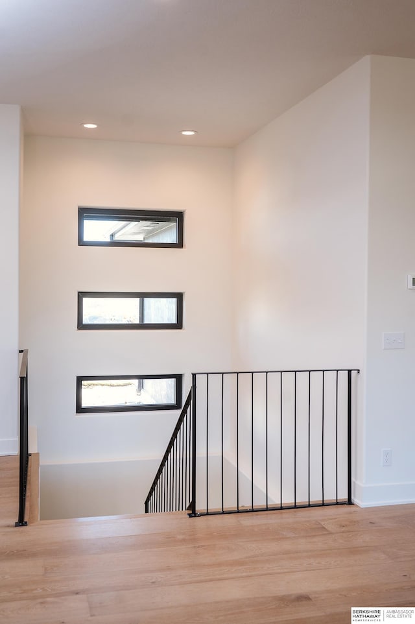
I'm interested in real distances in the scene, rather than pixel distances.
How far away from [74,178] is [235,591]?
15.3 ft

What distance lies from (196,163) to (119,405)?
2746 millimetres

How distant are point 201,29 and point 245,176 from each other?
9.33 ft

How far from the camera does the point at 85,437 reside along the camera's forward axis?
6.51 m

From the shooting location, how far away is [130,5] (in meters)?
3.30

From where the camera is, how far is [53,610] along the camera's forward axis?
2672mm

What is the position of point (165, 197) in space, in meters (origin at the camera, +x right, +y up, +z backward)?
(-0.45, 1.23, -6.63)

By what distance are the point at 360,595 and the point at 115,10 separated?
3208 millimetres

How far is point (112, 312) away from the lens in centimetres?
663

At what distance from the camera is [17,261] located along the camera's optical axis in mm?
5133

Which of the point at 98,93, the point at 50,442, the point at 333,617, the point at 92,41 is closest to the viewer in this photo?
the point at 333,617

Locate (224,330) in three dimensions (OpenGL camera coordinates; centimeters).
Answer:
(18, -21, -689)

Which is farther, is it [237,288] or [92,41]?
[237,288]

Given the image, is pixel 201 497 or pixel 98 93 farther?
pixel 201 497

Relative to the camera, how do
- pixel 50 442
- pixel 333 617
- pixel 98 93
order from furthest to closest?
pixel 50 442, pixel 98 93, pixel 333 617

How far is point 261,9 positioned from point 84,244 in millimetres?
3652

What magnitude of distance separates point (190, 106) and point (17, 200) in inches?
64.2

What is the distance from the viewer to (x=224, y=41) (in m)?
3.77

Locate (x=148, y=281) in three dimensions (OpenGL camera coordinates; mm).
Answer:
(-638, 324, -6656)

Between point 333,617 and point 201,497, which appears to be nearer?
point 333,617

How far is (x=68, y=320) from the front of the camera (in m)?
6.44

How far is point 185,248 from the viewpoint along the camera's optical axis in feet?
22.1

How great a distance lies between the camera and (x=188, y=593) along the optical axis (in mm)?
2838
